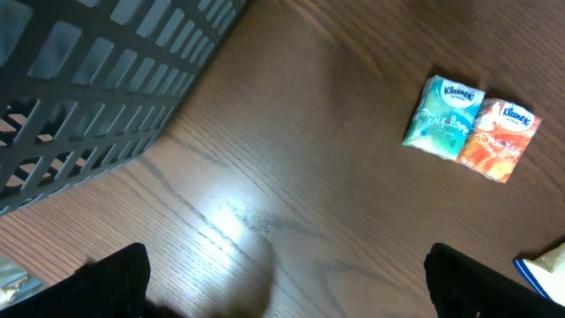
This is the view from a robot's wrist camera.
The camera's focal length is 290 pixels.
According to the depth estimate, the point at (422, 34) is 0.30 m from the camera.
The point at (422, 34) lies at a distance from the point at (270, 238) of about 0.28 m.
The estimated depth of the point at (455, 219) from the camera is 0.32 m.
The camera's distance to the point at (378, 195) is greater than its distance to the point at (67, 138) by 0.16 m.
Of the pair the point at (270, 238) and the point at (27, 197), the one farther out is the point at (270, 238).
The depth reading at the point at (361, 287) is 0.34 m.
